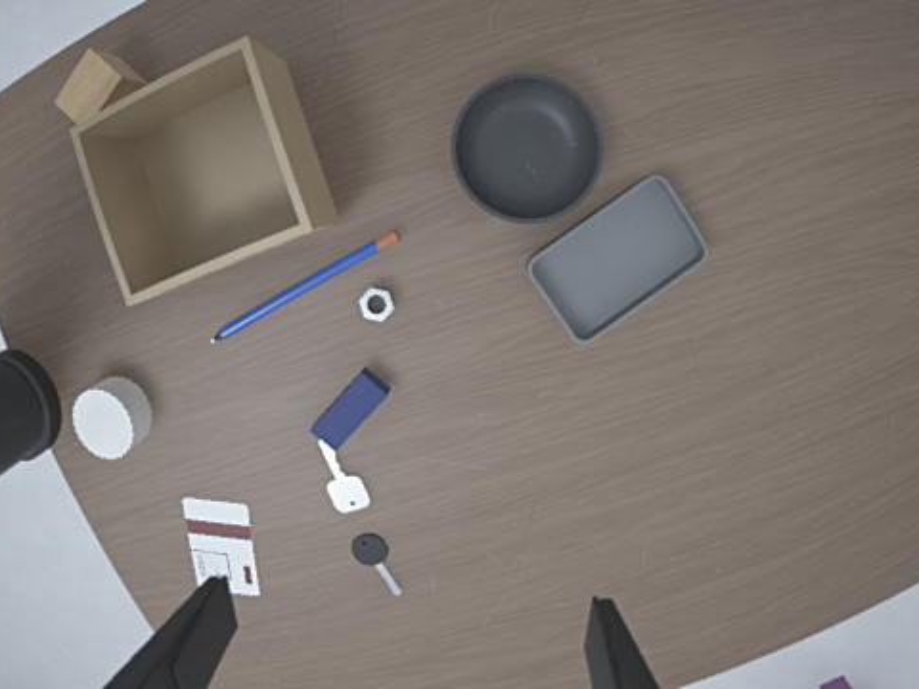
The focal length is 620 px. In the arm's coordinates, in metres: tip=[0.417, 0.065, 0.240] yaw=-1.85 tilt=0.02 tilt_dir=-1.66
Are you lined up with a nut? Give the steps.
Nut: pixel (370, 311)
Spot straight below the gripper: (449, 299)
Error right in the image ≈ -0.049 m
Error up in the image ≈ -0.008 m
Image right, in the arm's axes = (cos(yaw), sin(yaw)) = (cos(-1.85), sin(-1.85)) = (-0.276, -0.961)
Image up, in the arm's axes = (-sin(yaw), cos(yaw)) = (0.961, -0.276)
Move = error right × image right + error up × image up = -0.049 × (-0.276, -0.961) + (-0.008) × (0.961, -0.276) = (0.006, 0.049) m
Goal = tip + move = (0.417, 0.065) + (0.006, 0.049) = (0.423, 0.114) m
Length of the move = √(0.006² + 0.049²) = 0.049 m
Lined up (within 0.02 m)? 0.049 ≥ 0.02, so no
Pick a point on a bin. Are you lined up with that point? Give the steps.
Bin: pixel (201, 171)
Spot straight below the gripper: (449, 299)
Error right in the image ≈ -0.164 m
Error up in the image ≈ 0.082 m
Image right, in the arm's axes = (cos(yaw), sin(yaw)) = (cos(-1.85), sin(-1.85)) = (-0.276, -0.961)
Image up, in the arm's axes = (-sin(yaw), cos(yaw)) = (0.961, -0.276)
Move = error right × image right + error up × image up = -0.164 × (-0.276, -0.961) + 0.082 × (0.961, -0.276) = (0.124, 0.135) m
Goal = tip + move = (0.417, 0.065) + (0.124, 0.135) = (0.541, 0.200) m
Length of the move = √(0.124² + 0.135²) = 0.183 m
Lined up (within 0.02 m)? 0.183 ≥ 0.02, so no
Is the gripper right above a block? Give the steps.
Block: pixel (351, 410)
Spot straight below the gripper: (449, 299)
Error right in the image ≈ -0.061 m
Error up in the image ≈ -0.071 m
Image right, in the arm's axes = (cos(yaw), sin(yaw)) = (cos(-1.85), sin(-1.85)) = (-0.276, -0.961)
Image up, in the arm's axes = (-sin(yaw), cos(yaw)) = (0.961, -0.276)
Move = error right × image right + error up × image up = -0.061 × (-0.276, -0.961) + (-0.071) × (0.961, -0.276) = (-0.051, 0.078) m
Goal = tip + move = (0.417, 0.065) + (-0.051, 0.078) = (0.366, 0.143) m
Length of the move = √((-0.051)² + 0.078²) = 0.093 m
Lined up (within 0.02 m)? 0.093 ≥ 0.02, so no
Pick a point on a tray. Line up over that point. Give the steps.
Tray: pixel (617, 259)
Spot straight below the gripper: (449, 299)
Error right in the image ≈ 0.106 m
Error up in the image ≈ 0.030 m
Image right, in the arm's axes = (cos(yaw), sin(yaw)) = (cos(-1.85), sin(-1.85)) = (-0.276, -0.961)
Image up, in the arm's axes = (-sin(yaw), cos(yaw)) = (0.961, -0.276)
Move = error right × image right + error up × image up = 0.106 × (-0.276, -0.961) + 0.030 × (0.961, -0.276) = (0.000, -0.110) m
Goal = tip + move = (0.417, 0.065) + (0.000, -0.110) = (0.417, -0.045) m
Length of the move = √(0.000² + (-0.110)²) = 0.110 m
Lined up before the move (within 0.02 m)? 0.110 ≥ 0.02, so no
